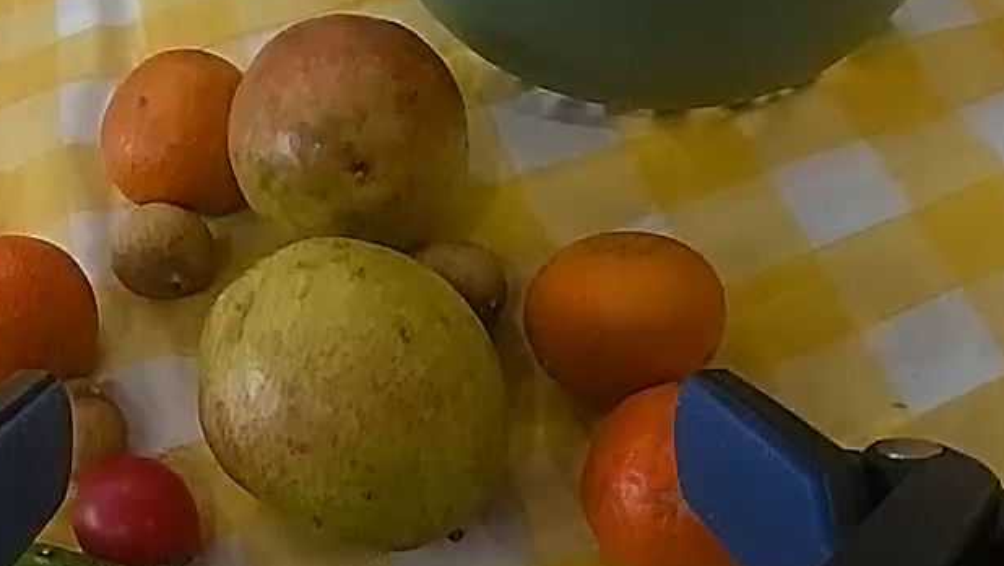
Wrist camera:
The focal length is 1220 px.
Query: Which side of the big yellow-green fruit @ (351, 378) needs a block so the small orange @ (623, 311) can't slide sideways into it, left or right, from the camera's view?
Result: right
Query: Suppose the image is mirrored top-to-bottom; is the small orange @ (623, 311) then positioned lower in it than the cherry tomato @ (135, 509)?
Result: yes
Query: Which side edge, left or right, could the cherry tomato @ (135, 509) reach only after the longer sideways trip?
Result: right
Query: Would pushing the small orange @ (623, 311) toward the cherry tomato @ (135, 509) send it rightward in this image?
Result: no
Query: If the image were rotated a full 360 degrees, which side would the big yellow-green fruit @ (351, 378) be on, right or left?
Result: left
